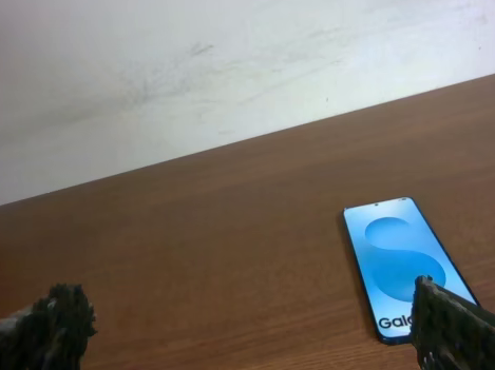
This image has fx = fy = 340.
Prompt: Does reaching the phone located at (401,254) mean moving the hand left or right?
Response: right

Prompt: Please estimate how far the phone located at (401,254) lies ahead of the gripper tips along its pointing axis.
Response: roughly 17.5cm

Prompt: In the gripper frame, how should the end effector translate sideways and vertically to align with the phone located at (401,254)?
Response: right by 13.3cm, down by 12.2cm

